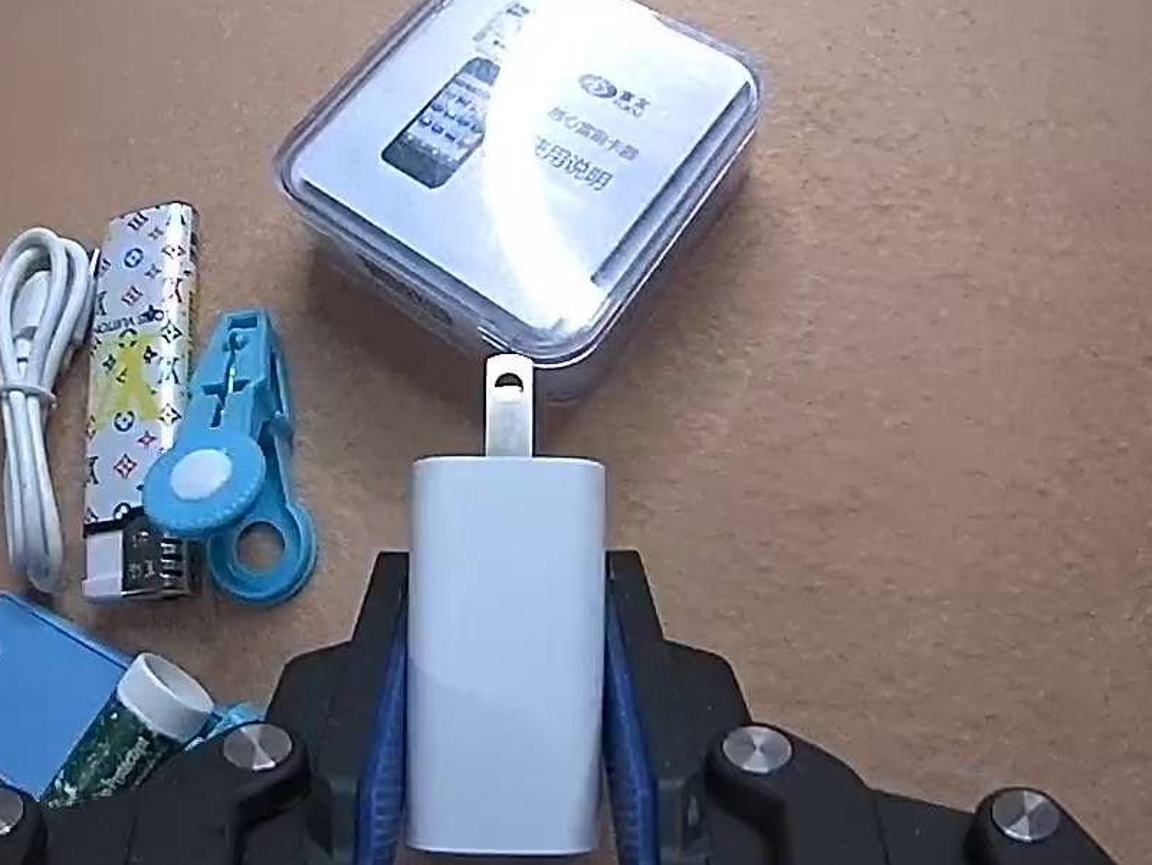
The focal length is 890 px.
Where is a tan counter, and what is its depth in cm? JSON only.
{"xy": [1003, 359], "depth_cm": 14.6}
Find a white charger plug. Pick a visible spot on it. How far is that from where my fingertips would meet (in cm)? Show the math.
Where the fingertips would meet: pixel (512, 593), depth ≈ 12.9 cm
White charger plug: pixel (505, 652), depth ≈ 9.6 cm
Forward = object depth - fingertip depth = 9.6 - 12.9 = -3.3 cm
Right of the fingertips ≈ -0.1 cm
Down from the fingertips ≈ -0.2 cm
Straight-line distance = √(forward² + right² + down²) = √((-3.3)² + (-0.1)² + (-0.2)²) = 3.3 cm
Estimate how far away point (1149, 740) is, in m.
0.115
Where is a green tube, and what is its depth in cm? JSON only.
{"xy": [127, 731], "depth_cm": 12.3}
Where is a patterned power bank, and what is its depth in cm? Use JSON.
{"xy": [133, 403], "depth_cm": 15.7}
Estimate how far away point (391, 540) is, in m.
0.151
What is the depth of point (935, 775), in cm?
12.1
